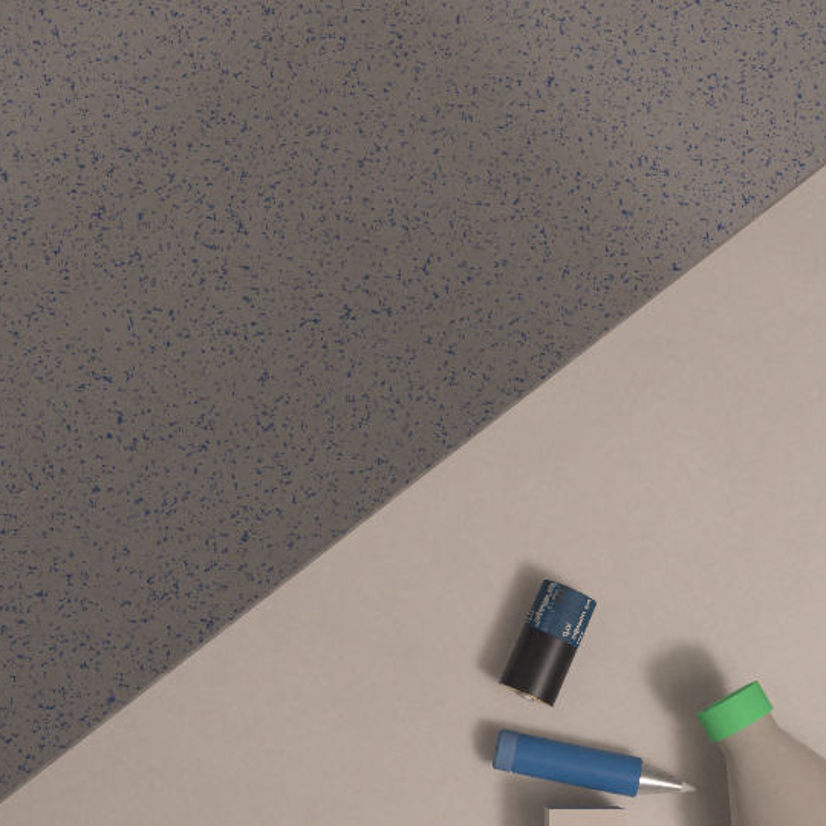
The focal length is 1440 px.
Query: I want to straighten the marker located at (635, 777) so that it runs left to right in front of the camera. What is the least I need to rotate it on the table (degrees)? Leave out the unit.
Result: 12
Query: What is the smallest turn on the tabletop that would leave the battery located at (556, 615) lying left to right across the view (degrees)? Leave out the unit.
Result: 65
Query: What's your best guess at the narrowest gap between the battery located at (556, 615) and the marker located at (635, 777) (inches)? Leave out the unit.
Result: 0.5
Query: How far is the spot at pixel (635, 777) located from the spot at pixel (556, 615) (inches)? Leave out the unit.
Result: 3.0
